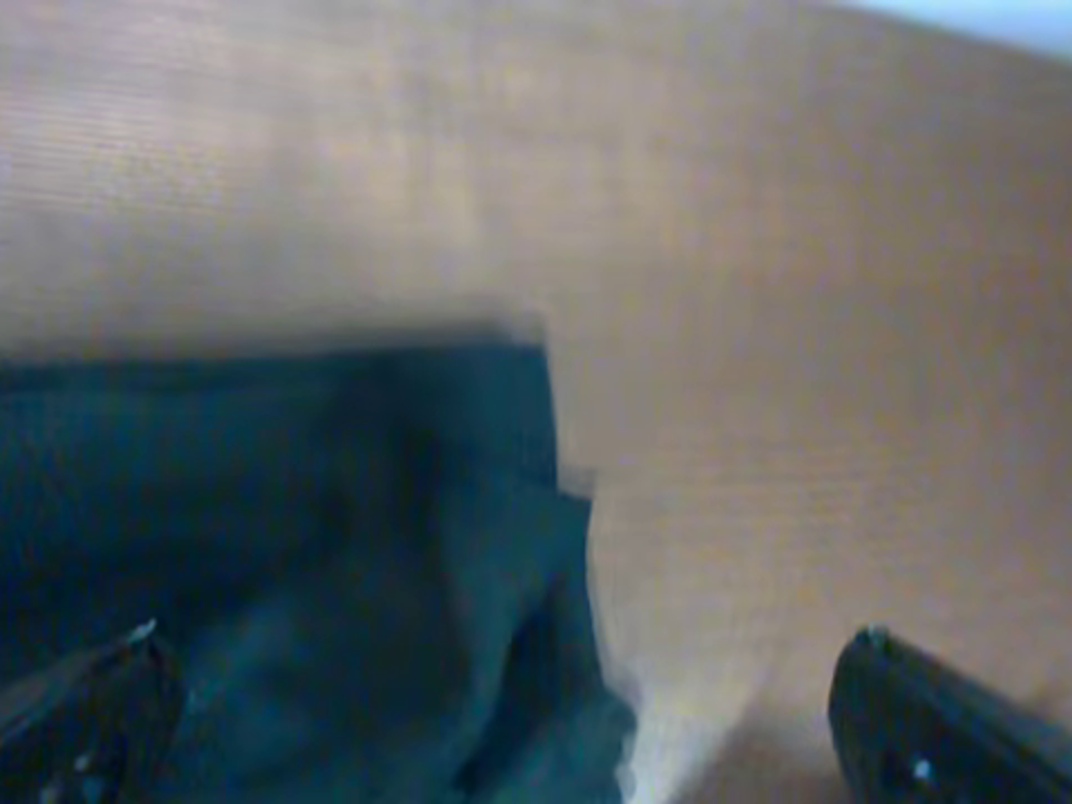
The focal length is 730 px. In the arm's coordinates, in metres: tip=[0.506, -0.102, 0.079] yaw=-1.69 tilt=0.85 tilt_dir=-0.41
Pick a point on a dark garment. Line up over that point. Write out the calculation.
Dark garment: pixel (304, 505)
Going straight down, the gripper lands at: (395, 672)
Gap right in the image ≈ -0.025 m
Gap up in the image ≈ 0.037 m
Image right, in the arm's axes = (cos(yaw), sin(yaw)) = (cos(-1.69), sin(-1.69)) = (-0.119, -0.993)
Image up, in the arm's axes = (-sin(yaw), cos(yaw)) = (0.993, -0.119)
Move = gap right * image right + gap up * image up = -0.025 * (-0.119, -0.993) + 0.037 * (0.993, -0.119) = (0.040, 0.020) m
Target = tip + move = (0.506, -0.102) + (0.040, 0.020) = (0.546, -0.082) m
Distance to move = sqrt(0.040^2 + 0.020^2) = 0.045 m
Lined up to begin with (within 0.02 m)? 0.045 >= 0.02, so no
